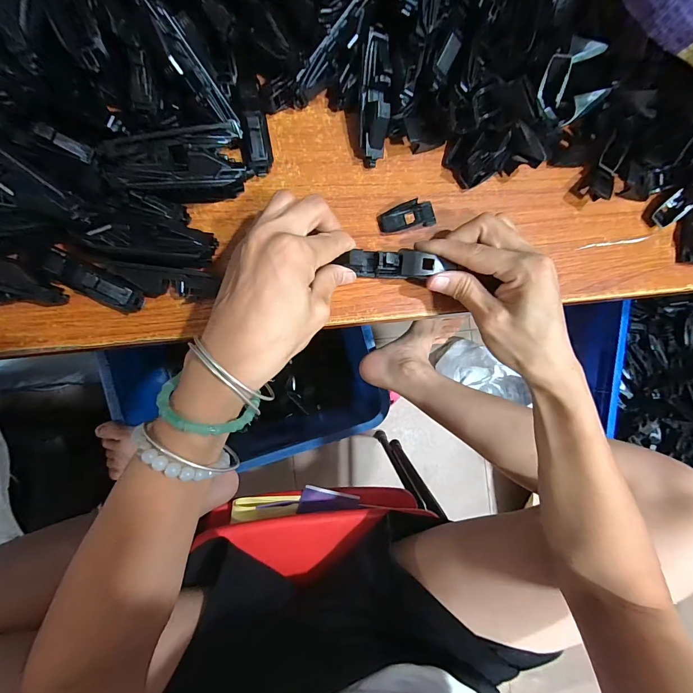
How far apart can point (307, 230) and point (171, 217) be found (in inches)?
3.45

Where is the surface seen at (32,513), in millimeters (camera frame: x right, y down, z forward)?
(-379, 201, 404)

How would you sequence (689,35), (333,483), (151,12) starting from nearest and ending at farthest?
(151,12), (689,35), (333,483)

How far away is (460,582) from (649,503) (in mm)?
192

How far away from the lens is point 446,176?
10.27 inches

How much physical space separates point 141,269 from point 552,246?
0.306m

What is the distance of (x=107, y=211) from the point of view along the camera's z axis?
0.658ft

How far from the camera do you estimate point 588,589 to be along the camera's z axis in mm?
253

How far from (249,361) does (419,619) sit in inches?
13.32

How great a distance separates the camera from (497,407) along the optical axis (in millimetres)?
395

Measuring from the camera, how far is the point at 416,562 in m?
0.369

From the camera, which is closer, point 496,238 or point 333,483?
point 496,238

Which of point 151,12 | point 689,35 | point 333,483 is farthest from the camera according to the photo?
point 333,483

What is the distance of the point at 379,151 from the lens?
24.4cm

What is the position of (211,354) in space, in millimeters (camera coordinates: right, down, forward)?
(-72, 4, 178)

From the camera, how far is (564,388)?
0.715ft

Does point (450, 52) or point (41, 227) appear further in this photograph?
point (450, 52)

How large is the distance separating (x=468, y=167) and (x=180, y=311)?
23.2 cm

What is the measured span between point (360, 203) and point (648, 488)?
361mm

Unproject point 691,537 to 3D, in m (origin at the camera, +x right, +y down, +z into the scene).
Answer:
(0.300, 0.166, 0.290)

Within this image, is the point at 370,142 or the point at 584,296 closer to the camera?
the point at 370,142

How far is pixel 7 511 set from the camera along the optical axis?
382 mm

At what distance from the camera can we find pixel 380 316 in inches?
9.90
